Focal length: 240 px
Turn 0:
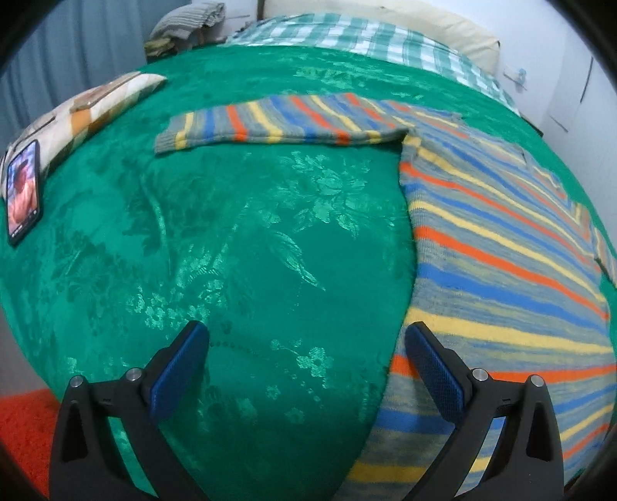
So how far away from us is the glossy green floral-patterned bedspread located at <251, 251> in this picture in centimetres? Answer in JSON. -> {"value_cm": 12.6}
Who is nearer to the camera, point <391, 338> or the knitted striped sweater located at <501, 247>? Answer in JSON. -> {"value": "point <391, 338>"}
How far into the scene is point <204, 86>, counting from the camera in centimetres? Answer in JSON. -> {"value_cm": 30.5}
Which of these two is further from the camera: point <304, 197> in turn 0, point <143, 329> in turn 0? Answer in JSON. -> {"value": "point <304, 197> in turn 0"}
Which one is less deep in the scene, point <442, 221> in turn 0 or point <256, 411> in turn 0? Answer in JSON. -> {"value": "point <256, 411> in turn 0"}
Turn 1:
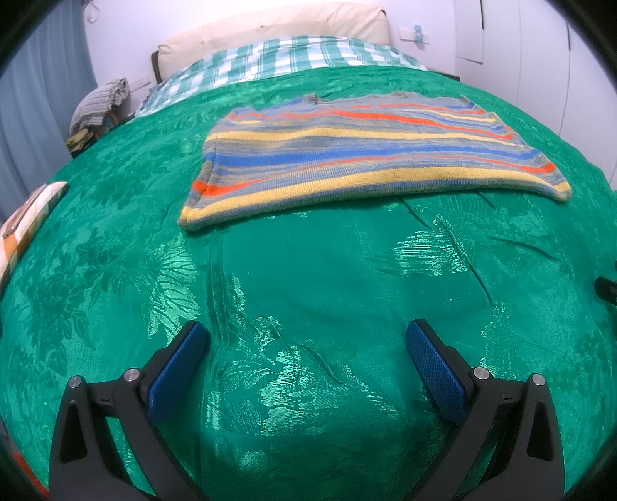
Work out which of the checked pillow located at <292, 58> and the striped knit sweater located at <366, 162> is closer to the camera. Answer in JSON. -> {"value": "striped knit sweater"}
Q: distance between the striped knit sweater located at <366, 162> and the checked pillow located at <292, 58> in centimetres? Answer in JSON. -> {"value_cm": 125.6}
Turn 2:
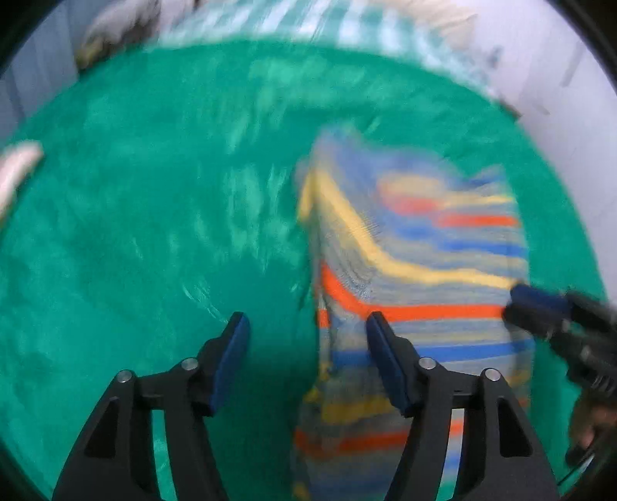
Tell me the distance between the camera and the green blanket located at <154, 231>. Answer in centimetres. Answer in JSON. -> {"value_cm": 13.0}
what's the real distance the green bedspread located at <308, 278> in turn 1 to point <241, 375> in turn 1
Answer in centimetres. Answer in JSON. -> {"value_cm": 5.5}
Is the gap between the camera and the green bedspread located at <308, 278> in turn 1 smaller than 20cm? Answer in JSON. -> {"value": true}
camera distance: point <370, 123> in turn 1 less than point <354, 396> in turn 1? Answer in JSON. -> {"value": false}
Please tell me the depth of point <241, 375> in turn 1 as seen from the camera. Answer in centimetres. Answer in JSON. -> {"value_cm": 8.8}
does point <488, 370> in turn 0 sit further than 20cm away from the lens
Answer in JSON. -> {"value": false}
